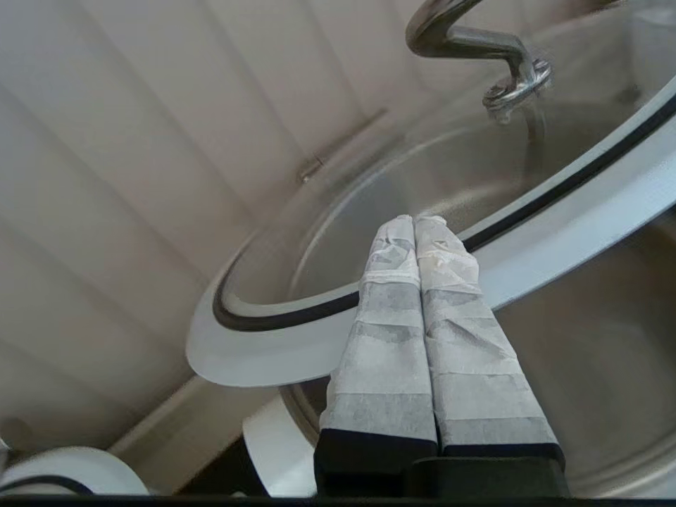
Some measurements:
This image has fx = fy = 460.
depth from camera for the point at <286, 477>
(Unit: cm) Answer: Estimated at 27.4 cm.
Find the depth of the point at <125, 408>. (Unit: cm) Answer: It's about 46.8 cm away.
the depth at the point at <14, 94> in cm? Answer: 33.3 cm or so.
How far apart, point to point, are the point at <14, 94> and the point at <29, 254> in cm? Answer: Around 11.9 cm, point to point.
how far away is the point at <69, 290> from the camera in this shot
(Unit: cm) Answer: 40.0 cm or so.
